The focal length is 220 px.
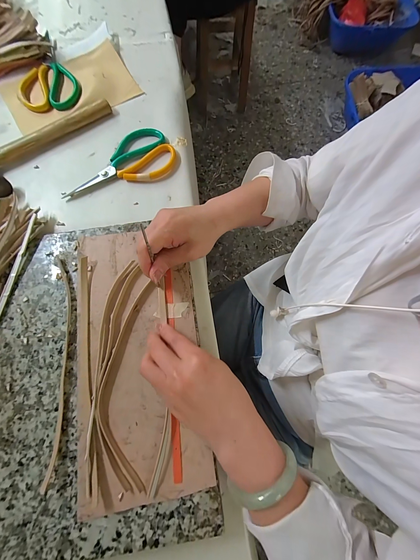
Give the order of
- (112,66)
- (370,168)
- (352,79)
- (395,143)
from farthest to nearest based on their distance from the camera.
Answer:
(352,79), (112,66), (370,168), (395,143)

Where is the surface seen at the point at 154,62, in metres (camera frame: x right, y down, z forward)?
(-0.111, -0.437, 0.438)

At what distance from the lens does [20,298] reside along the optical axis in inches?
11.48

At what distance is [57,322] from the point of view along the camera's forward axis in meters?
0.28

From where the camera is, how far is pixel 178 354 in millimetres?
227

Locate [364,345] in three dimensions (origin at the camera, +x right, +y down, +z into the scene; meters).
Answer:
(0.140, 0.059, 0.198)

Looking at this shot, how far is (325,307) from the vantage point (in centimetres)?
22.1

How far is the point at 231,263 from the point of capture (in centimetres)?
106.9

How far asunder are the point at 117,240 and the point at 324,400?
1.068 ft

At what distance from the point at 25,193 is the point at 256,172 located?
1.260 ft

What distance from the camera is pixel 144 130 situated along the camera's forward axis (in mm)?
384

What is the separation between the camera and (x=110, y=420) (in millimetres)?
253

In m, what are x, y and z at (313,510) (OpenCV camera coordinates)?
(0.087, 0.194, 0.184)

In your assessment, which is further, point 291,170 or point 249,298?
point 249,298

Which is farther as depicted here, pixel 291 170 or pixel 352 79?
pixel 352 79

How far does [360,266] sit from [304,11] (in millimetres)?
2145

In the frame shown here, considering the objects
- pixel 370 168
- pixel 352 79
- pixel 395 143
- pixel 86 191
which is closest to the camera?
pixel 395 143

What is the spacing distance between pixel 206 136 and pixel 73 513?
153.5cm

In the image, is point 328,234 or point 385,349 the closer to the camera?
point 385,349

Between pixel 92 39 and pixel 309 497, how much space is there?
807mm

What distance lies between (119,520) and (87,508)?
0.122 feet

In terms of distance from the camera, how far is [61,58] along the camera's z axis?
44.6cm

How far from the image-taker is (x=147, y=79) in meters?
0.43
